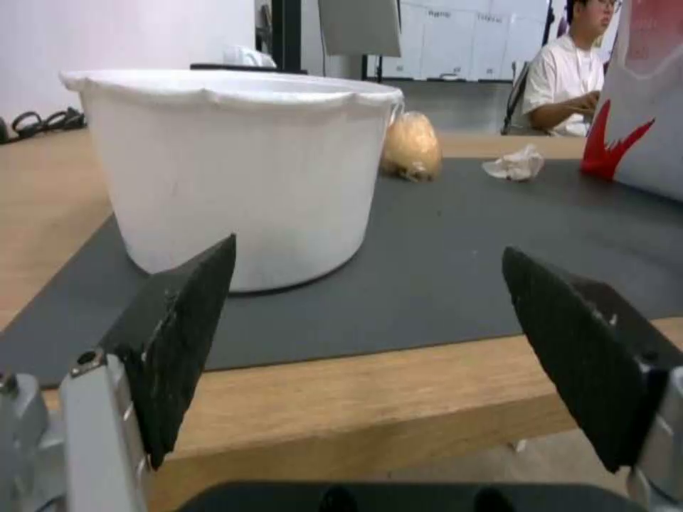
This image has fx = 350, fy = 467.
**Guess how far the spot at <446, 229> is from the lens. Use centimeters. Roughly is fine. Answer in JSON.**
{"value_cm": 33}

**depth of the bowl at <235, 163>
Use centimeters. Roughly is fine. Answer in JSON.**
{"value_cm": 19}

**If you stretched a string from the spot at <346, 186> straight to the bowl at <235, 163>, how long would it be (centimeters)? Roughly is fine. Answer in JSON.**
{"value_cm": 7}

